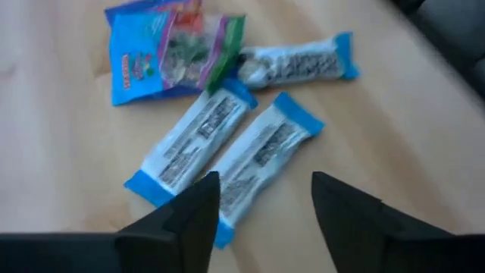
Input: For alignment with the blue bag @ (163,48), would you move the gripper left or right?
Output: Left.
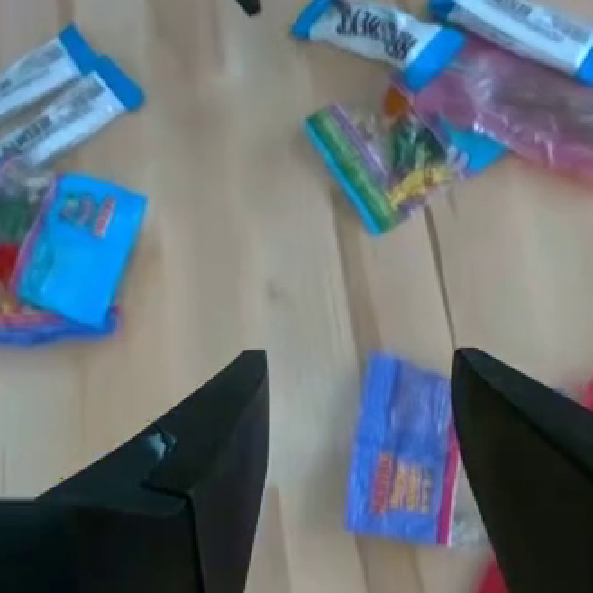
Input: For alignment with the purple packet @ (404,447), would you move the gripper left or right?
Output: Right.
